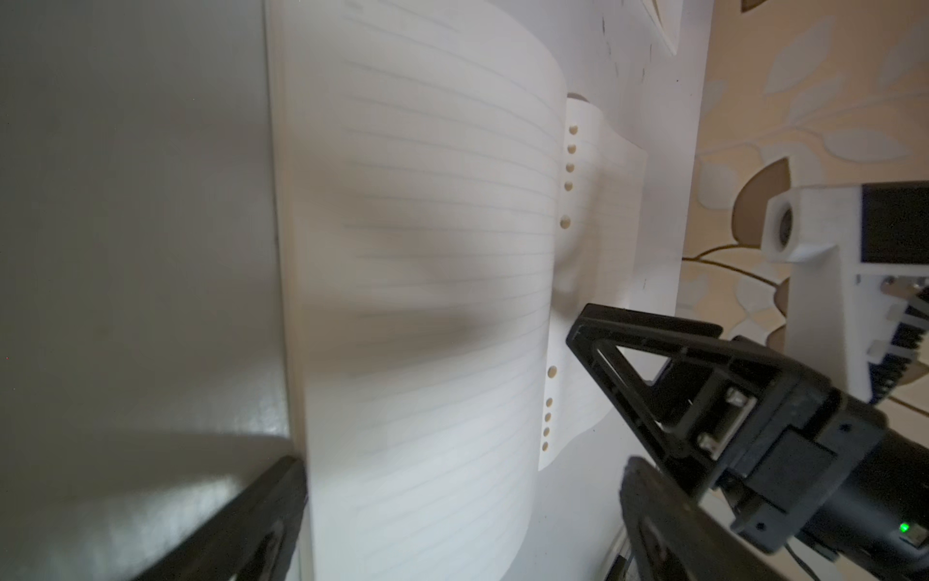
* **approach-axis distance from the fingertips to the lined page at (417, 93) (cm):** 6.2
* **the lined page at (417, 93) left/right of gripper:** left
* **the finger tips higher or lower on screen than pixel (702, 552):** higher
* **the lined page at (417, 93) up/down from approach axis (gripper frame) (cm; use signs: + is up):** 9.4
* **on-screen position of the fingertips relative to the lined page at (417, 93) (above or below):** below
